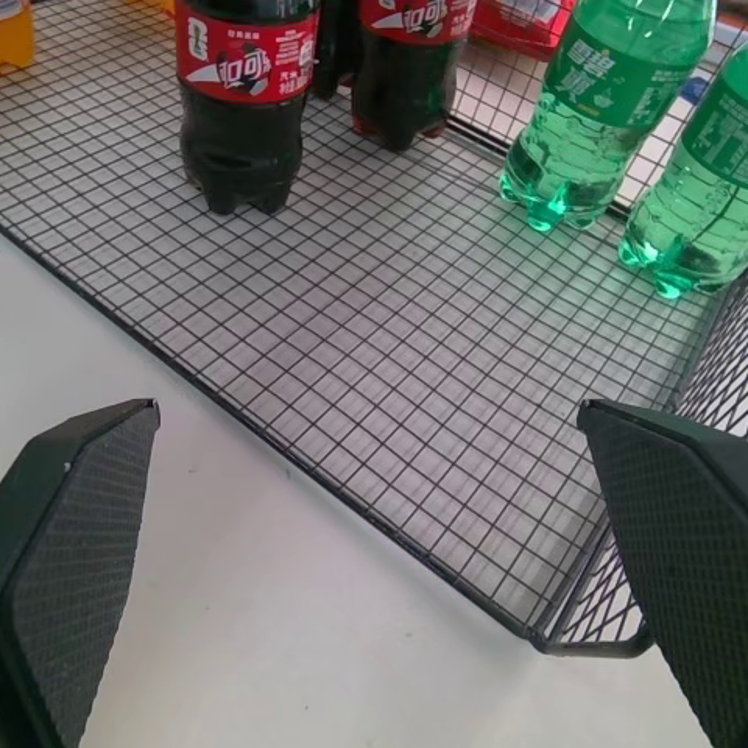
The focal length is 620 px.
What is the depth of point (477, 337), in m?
0.29
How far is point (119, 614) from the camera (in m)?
0.08
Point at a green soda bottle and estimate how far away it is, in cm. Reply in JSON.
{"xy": [625, 58], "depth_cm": 26.0}
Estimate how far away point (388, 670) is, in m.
0.19
